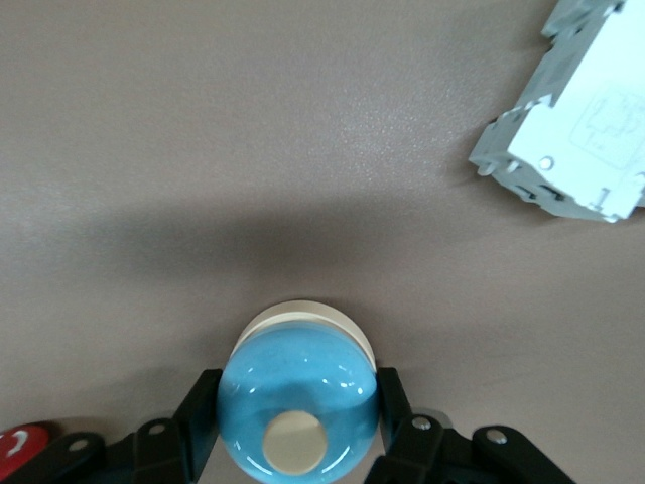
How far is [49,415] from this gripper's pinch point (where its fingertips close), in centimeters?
10.9

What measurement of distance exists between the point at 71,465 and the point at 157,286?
0.239ft

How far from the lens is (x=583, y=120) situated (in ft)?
0.365

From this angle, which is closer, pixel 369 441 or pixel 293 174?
pixel 369 441

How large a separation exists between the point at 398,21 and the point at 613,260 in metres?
0.124

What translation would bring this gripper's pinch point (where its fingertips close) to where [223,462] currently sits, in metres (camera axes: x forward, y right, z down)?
(0.004, -0.033, 0.035)

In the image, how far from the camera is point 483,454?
0.099 metres

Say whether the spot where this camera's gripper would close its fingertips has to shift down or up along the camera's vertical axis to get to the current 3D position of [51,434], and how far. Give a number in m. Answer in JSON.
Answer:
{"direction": "down", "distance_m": 0.023}

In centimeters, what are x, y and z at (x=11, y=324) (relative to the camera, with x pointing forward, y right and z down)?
(16.1, -13.1, 3.4)

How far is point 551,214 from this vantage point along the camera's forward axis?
15.1 centimetres

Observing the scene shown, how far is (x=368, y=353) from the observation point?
148 mm

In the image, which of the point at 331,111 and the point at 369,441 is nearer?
the point at 369,441

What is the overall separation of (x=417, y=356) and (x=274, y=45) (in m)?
0.133

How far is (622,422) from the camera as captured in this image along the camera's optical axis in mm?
161

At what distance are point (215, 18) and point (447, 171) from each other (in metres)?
0.104

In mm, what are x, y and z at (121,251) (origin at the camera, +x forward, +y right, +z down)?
(156, -82, 3)

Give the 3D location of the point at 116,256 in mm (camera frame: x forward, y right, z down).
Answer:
(157, -84, 5)

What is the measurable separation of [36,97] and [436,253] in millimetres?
166

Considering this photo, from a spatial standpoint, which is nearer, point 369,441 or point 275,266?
point 369,441

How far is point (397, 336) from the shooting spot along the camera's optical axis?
0.521ft

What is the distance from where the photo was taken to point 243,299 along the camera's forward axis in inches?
6.22

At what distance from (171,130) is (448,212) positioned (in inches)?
4.39

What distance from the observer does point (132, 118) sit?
5.86 inches

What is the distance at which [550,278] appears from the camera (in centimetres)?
15.4

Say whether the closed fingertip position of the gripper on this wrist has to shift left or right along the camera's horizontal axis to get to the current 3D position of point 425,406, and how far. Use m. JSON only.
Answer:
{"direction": "right", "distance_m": 0.053}
